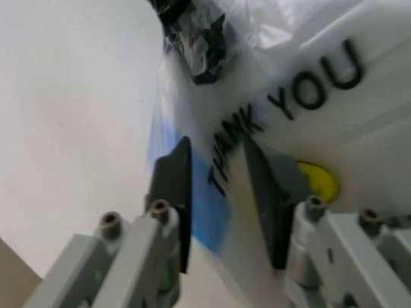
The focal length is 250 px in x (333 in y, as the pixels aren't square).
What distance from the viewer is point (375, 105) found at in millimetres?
229

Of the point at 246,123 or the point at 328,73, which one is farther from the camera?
the point at 246,123

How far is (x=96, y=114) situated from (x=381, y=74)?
0.380 m

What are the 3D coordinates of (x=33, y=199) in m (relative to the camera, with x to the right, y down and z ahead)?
(-0.413, 0.081, 0.564)

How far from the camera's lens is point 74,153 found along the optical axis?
456mm

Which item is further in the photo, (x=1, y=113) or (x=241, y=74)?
(x=1, y=113)

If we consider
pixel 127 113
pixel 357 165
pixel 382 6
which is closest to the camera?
pixel 382 6

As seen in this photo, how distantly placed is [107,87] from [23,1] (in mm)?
156

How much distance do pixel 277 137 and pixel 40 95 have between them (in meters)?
0.402

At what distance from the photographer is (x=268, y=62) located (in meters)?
0.255

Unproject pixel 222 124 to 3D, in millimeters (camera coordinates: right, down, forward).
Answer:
(19, -27, 305)

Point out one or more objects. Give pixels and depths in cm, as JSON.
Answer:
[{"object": "bag", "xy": [309, 81], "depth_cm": 24.1}]

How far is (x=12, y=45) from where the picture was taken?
0.391 metres

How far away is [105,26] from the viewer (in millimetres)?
332

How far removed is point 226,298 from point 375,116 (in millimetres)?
377

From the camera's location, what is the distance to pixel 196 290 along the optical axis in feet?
1.685

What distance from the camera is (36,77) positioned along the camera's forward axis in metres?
0.404

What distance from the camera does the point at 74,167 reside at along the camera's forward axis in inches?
18.58
